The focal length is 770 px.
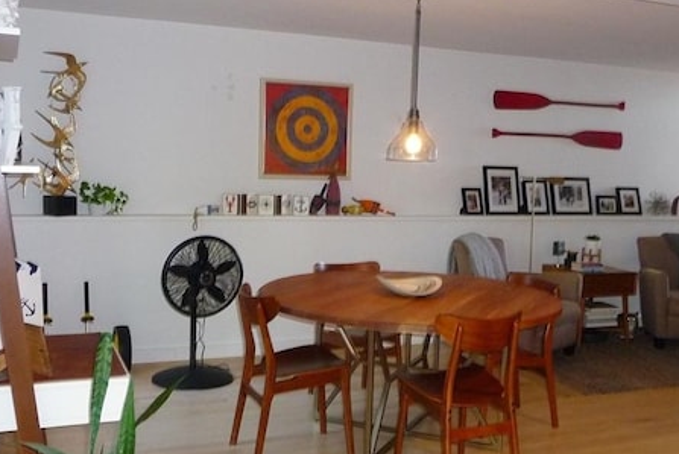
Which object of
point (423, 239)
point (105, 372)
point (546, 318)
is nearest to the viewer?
point (105, 372)

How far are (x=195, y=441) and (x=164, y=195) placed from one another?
2.06 metres

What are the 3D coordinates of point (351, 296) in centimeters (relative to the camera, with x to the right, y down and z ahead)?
(6, 32, 354)

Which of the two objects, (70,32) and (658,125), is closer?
(70,32)

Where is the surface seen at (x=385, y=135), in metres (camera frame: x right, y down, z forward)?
(0.35, -0.69, 5.84)

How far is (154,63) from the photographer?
205 inches

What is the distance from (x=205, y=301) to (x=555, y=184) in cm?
329

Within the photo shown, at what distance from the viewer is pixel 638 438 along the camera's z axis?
384cm

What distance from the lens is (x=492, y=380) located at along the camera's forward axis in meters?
3.31

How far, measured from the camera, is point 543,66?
6.27 metres

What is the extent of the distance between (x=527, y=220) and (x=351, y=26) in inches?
85.0

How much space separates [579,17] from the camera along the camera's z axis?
14.9 ft

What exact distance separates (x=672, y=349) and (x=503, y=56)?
104 inches

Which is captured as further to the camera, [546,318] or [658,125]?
[658,125]

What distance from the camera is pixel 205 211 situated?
17.4ft

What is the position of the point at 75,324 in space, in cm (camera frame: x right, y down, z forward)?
(-167, 62, 497)

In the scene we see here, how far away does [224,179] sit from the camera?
545 cm

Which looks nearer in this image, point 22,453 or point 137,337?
point 22,453

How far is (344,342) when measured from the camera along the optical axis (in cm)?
399

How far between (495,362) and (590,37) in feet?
8.26

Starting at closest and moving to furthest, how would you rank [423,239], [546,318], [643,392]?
[546,318] → [643,392] → [423,239]

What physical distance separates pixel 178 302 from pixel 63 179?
3.59ft

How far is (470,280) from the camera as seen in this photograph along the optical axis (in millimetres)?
4197
